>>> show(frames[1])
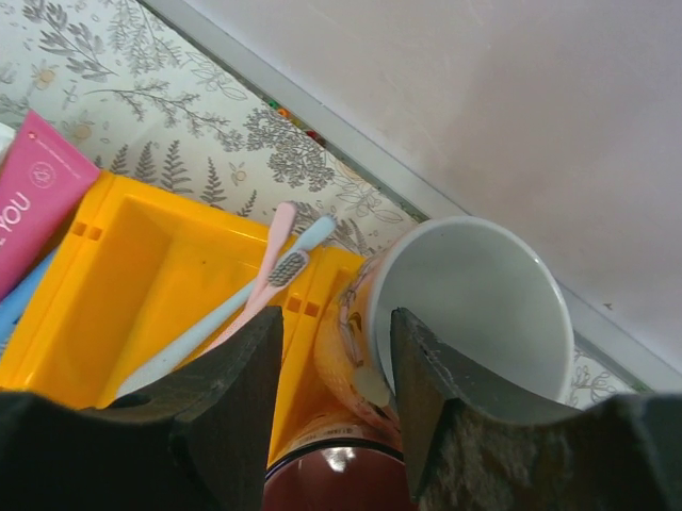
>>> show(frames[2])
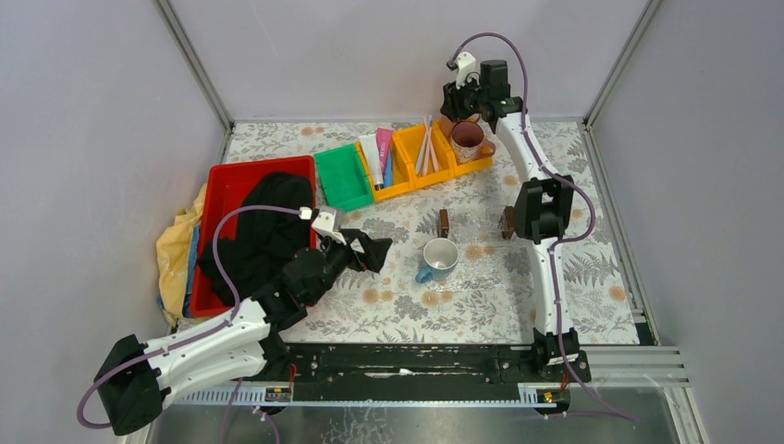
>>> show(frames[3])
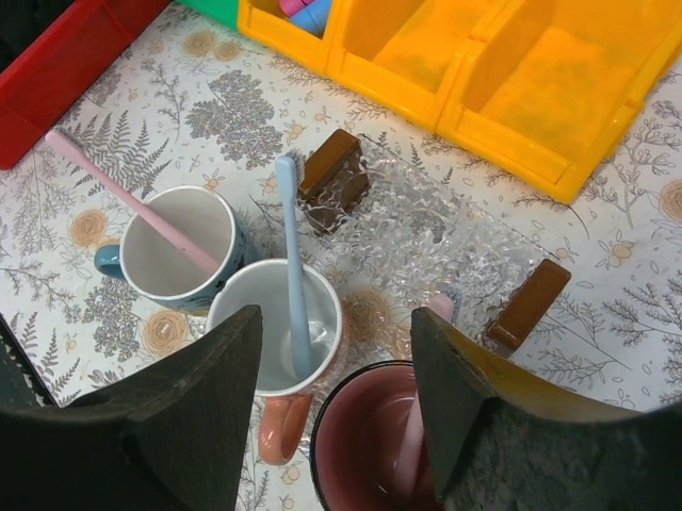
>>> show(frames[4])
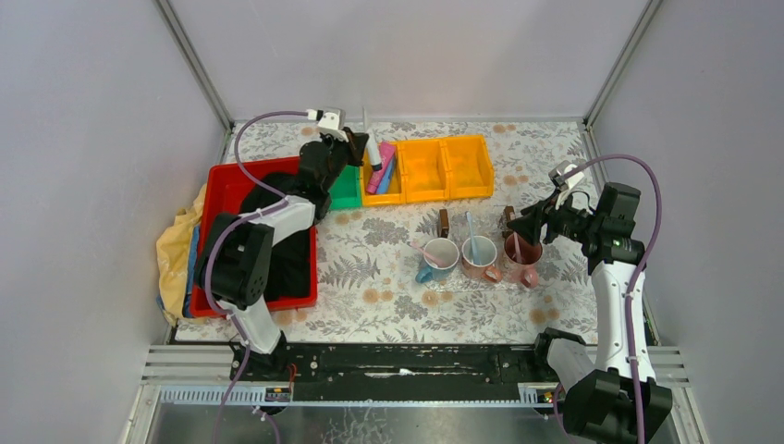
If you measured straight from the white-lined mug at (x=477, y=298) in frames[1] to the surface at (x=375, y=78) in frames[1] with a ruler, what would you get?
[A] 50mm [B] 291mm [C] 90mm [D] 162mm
[D]

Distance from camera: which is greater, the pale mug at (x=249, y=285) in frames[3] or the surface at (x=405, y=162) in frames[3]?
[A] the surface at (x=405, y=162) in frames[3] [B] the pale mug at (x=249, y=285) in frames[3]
[A]

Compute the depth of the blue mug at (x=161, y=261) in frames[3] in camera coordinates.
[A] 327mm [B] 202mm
[A]

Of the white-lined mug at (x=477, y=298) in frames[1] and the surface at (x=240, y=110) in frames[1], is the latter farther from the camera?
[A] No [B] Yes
[B]

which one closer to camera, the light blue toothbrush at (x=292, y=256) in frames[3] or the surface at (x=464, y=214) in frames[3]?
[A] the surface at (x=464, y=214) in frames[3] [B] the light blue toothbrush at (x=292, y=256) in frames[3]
[B]

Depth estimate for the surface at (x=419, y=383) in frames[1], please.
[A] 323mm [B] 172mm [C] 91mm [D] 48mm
[C]

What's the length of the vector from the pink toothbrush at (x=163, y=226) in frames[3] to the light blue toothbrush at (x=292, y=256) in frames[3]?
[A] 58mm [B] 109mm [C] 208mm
[B]

